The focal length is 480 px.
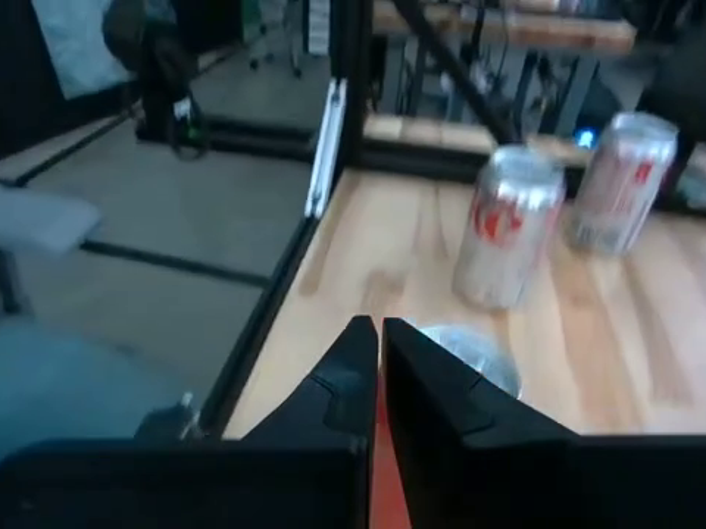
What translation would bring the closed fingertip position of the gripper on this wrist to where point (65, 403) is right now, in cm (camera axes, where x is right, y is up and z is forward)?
(-16.8, -6.0, 15.1)

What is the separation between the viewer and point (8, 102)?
2139mm

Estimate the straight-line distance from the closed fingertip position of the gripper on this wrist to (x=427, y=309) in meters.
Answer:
0.30

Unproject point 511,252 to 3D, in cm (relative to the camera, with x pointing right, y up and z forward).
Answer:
(12.0, 1.0, 36.7)

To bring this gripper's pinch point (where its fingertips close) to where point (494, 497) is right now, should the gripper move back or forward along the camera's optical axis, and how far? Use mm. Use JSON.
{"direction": "back", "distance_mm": 60}

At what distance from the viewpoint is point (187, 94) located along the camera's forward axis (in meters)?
0.60

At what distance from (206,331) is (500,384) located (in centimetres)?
139.4

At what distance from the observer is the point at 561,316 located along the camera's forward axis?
409 mm

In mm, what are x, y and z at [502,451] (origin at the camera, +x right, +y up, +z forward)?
(16, -20, 51)

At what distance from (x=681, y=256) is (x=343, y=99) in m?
0.39

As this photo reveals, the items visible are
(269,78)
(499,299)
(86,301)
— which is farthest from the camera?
(269,78)

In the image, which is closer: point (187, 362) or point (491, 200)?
point (491, 200)

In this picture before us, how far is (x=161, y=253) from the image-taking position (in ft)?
5.80

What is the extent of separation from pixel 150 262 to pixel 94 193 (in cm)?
60.3

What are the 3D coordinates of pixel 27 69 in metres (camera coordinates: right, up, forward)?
(-1.514, 0.906, 2.162)

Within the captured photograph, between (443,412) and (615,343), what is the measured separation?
0.38m

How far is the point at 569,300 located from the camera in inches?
16.82

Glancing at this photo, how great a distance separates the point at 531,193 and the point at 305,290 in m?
0.20

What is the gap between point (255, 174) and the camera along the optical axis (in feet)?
7.46

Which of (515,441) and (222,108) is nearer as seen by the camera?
(515,441)

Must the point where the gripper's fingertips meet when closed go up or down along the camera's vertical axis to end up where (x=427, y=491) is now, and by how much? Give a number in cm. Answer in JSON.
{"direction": "down", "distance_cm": 1.7}

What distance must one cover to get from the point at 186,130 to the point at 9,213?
0.774ft

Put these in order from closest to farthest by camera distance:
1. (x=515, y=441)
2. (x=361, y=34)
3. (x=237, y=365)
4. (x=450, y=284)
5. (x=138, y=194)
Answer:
(x=515, y=441)
(x=237, y=365)
(x=450, y=284)
(x=361, y=34)
(x=138, y=194)

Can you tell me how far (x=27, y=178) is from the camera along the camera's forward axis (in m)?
2.12

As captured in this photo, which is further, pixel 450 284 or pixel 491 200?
pixel 450 284

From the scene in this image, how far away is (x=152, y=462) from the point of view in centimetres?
3.4

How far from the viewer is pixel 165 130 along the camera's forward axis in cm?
59.2
